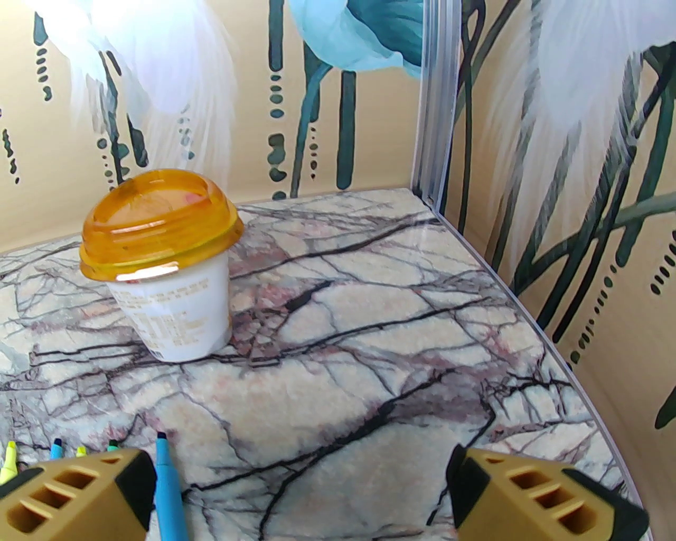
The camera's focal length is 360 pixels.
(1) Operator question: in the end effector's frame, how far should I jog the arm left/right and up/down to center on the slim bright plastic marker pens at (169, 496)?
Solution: left 7.3 cm, down 8.5 cm
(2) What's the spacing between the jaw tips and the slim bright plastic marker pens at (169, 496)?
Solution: roughly 11.4 cm
